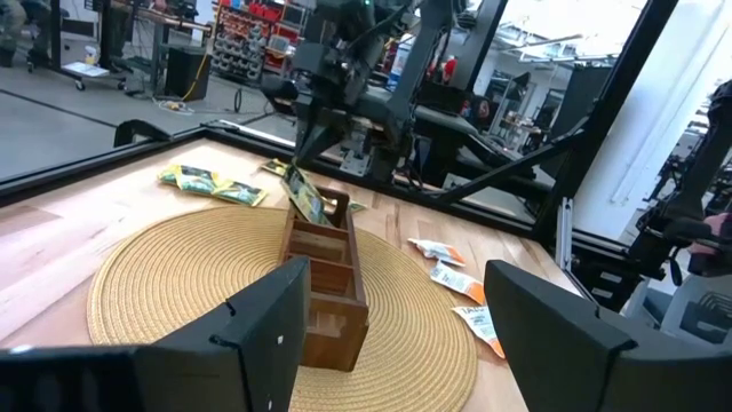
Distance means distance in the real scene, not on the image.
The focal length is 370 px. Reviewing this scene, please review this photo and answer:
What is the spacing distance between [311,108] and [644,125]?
2.85m

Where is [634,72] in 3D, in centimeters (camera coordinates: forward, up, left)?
(63.4, 23.8, -45.9)

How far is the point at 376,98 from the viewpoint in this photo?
0.45 metres

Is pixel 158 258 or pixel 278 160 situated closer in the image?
pixel 158 258

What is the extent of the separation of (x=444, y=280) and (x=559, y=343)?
15.72 inches

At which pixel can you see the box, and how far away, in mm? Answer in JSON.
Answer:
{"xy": [326, 280], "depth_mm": 333}

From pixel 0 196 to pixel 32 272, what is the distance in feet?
0.44

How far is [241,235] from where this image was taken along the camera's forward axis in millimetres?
421

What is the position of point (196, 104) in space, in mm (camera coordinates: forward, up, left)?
(3396, 970, 1596)

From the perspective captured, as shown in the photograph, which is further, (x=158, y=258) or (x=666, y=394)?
(x=158, y=258)

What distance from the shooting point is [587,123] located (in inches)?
26.56

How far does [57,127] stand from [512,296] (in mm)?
3009

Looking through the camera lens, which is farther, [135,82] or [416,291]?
[135,82]

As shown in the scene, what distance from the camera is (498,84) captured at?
149.61 inches

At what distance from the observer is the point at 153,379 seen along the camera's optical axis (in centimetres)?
3.8

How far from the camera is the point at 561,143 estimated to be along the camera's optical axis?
2.291ft

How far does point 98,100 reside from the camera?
9.672 feet

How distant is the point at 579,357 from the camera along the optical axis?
68 mm
